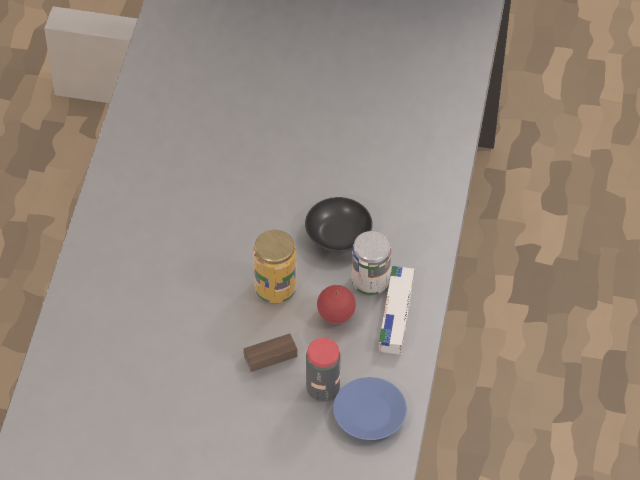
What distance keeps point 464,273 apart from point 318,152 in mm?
805

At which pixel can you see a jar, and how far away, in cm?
(274, 266), 411.4 cm

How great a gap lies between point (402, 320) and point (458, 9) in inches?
36.70

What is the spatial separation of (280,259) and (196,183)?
0.40 m

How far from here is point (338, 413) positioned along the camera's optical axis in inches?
159.11

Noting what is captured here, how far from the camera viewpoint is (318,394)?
405.6 centimetres

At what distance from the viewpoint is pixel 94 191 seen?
4.40 metres

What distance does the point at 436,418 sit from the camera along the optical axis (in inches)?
191.47

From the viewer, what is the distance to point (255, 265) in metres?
4.15

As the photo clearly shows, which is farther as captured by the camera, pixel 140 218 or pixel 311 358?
pixel 140 218

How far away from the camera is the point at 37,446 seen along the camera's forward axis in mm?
4014

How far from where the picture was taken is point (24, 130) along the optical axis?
5402 millimetres

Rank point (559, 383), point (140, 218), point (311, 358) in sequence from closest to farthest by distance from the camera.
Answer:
1. point (311, 358)
2. point (140, 218)
3. point (559, 383)

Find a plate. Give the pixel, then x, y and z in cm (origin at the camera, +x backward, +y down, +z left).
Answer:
[370,408], at (-406.5, 34.4, -10.3)

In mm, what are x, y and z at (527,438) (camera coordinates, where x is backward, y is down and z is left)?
(-4831, 482, -503)

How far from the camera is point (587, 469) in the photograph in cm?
478.0

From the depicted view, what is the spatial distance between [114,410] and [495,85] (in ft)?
5.22

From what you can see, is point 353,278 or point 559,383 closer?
point 353,278

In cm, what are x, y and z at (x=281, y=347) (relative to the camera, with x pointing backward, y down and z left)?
(-412.0, 22.2, 8.0)
